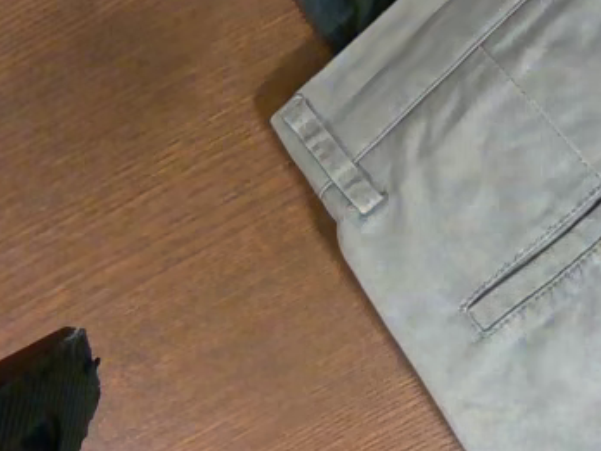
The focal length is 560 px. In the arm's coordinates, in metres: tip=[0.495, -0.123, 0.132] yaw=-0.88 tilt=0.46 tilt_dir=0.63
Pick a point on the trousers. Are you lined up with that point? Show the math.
Trousers: at (600, 139)
Where the gripper would land: (349, 254)
Gap right in the picture ≈ 0.091 m
Gap up in the picture ≈ 0.044 m
Picture right, in the arm's axes = (cos(yaw), sin(yaw)) = (cos(-0.88), sin(-0.88)) = (0.637, -0.771)
Picture up, in the arm's axes = (-sin(yaw), cos(yaw)) = (0.771, 0.637)
Move = gap right × picture right + gap up × picture up = 0.091 × (0.637, -0.771) + 0.044 × (0.771, 0.637) = (0.092, -0.042) m
New position = tip + move = (0.495, -0.123) + (0.092, -0.042) = (0.587, -0.165) m
Distance to move = √(0.092² + (-0.042)²) = 0.101 m
Lined up (within 0.02 m)? 0.101 ≥ 0.02, so no
